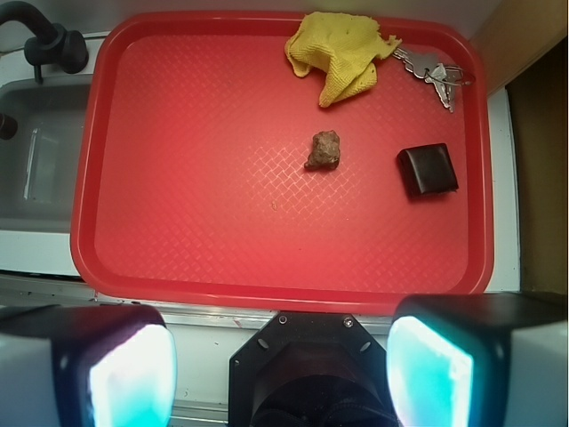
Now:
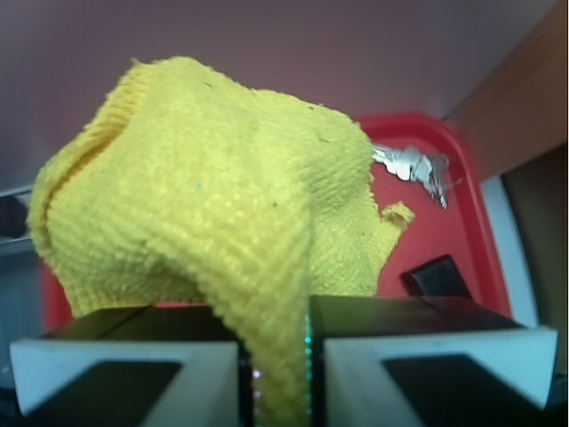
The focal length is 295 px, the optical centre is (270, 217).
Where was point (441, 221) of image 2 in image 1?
[445, 121]
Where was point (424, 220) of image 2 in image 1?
[431, 114]
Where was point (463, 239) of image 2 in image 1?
[462, 140]
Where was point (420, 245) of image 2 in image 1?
[422, 136]
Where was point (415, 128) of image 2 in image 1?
[437, 36]
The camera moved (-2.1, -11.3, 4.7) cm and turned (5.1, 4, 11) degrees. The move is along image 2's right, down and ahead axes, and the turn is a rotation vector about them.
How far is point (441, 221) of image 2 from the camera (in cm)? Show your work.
Same point in image 1: (445, 121)
Lens distortion: too large to triangulate
Depth by eye: about 28.2 cm
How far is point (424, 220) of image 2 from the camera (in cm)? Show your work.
Same point in image 1: (431, 114)
Lens distortion: small
Corrected for the turn = (431, 114) rotated by (-5.1, -4, -11) degrees = (383, 120)
Disparity in y = 120 - 220 = -100 px
Pixels from centre = 120 - 217 = -97 px
Depth = (focal length * move down - pixels from centre * move ahead) / disparity = (295 * (-11.3) - (-97) * 4.7) / (-100) = (-3333.5 - (-455.9)) / (-100) = -2877.6 / (-100) = 28.8 cm
